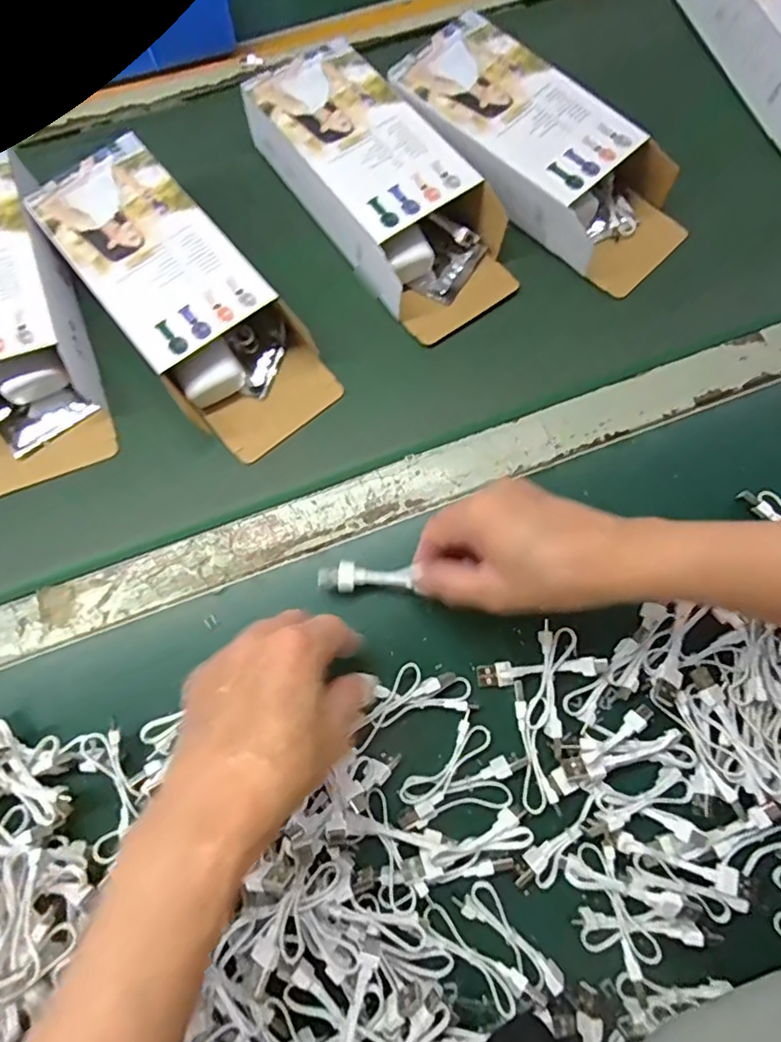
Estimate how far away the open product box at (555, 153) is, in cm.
45.7
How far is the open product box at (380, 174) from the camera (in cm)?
44.9
